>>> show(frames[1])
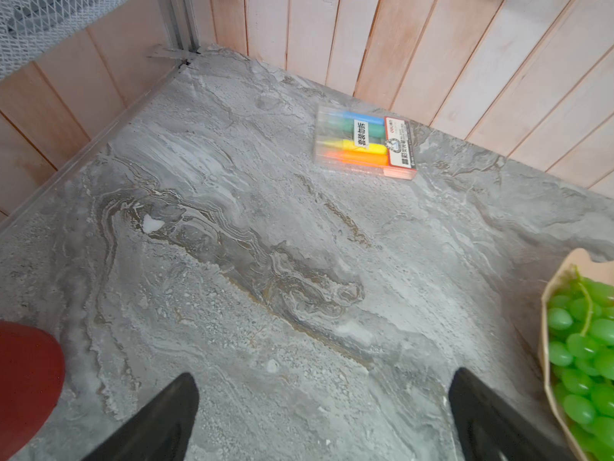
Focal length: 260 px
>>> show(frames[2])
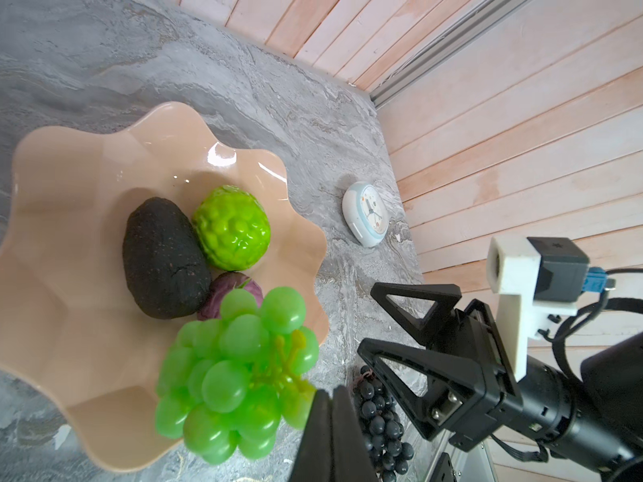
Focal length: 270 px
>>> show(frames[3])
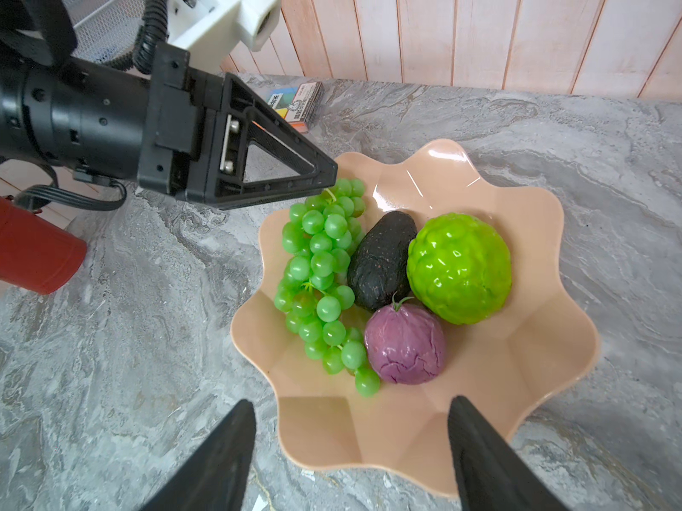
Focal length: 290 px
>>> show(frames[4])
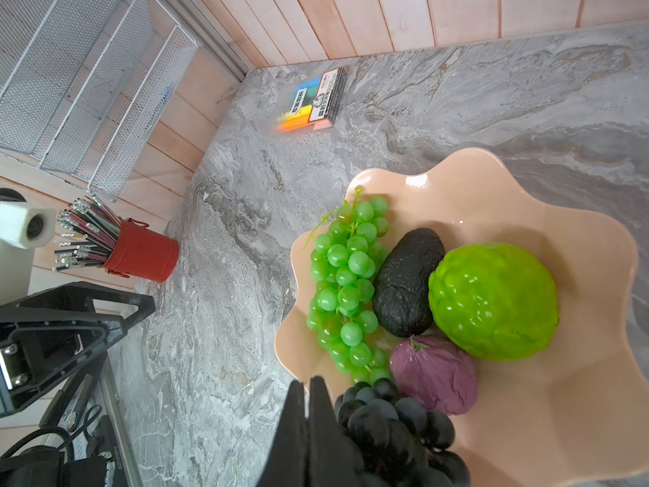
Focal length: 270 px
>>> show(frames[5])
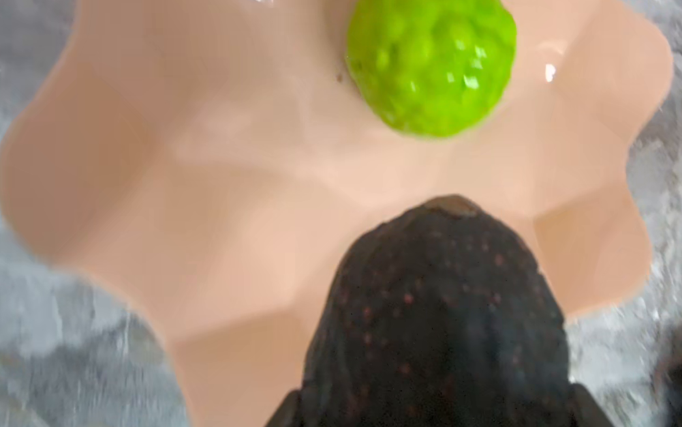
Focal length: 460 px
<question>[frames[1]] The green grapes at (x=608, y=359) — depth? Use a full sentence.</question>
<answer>Seen from the camera, the green grapes at (x=608, y=359) lie at a depth of 17.5cm.</answer>
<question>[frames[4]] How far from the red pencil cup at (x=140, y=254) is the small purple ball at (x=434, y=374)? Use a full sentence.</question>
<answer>As the crow flies, the small purple ball at (x=434, y=374) to the red pencil cup at (x=140, y=254) is 52.6cm.</answer>
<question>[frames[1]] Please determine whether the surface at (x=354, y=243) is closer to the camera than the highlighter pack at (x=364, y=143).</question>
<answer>Yes.</answer>
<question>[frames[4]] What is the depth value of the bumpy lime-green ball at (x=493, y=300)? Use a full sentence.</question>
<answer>Seen from the camera, the bumpy lime-green ball at (x=493, y=300) lies at a depth of 17.5cm.</answer>
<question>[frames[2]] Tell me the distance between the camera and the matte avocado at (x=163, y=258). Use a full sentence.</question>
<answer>From where the picture was taken, the matte avocado at (x=163, y=258) is about 20.0cm away.</answer>
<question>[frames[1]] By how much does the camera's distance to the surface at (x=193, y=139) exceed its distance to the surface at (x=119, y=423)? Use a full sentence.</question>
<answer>The depth gap between the surface at (x=119, y=423) and the farther surface at (x=193, y=139) is 13.2cm.</answer>
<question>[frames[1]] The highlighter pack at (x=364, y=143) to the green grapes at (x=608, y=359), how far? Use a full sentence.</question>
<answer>Taking depth into account, the highlighter pack at (x=364, y=143) and the green grapes at (x=608, y=359) are 29.4cm apart.</answer>
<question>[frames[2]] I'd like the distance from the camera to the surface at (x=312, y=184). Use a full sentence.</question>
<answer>The distance between the lens and the surface at (x=312, y=184) is 41.9cm.</answer>
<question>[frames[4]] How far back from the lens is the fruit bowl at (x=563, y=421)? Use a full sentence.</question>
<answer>The fruit bowl at (x=563, y=421) lies at roughly 17.2cm from the camera.</answer>
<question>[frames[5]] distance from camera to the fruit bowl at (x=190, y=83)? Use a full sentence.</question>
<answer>The distance from the camera to the fruit bowl at (x=190, y=83) is 18.0cm.</answer>
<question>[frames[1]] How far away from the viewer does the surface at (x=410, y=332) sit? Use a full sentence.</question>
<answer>The distance from the camera to the surface at (x=410, y=332) is 24.6cm.</answer>
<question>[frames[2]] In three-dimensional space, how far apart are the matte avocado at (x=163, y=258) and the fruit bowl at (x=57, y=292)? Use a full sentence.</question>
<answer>The straight-line distance between the matte avocado at (x=163, y=258) and the fruit bowl at (x=57, y=292) is 6.1cm.</answer>
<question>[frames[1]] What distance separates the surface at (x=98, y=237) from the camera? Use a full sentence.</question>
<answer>The photo places the surface at (x=98, y=237) at a depth of 26.0cm.</answer>
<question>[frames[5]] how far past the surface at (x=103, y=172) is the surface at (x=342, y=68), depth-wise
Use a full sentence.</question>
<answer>The surface at (x=342, y=68) sits deeper in the scene than the surface at (x=103, y=172), by 5.5cm.</answer>
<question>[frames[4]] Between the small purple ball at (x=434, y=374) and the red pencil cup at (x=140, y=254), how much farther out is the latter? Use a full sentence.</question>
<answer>The depth of the red pencil cup at (x=140, y=254) exceeds that of the small purple ball at (x=434, y=374) by 29.8cm.</answer>
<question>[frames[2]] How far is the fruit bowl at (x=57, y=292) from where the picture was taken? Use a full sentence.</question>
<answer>The fruit bowl at (x=57, y=292) is at a depth of 17.6cm.</answer>
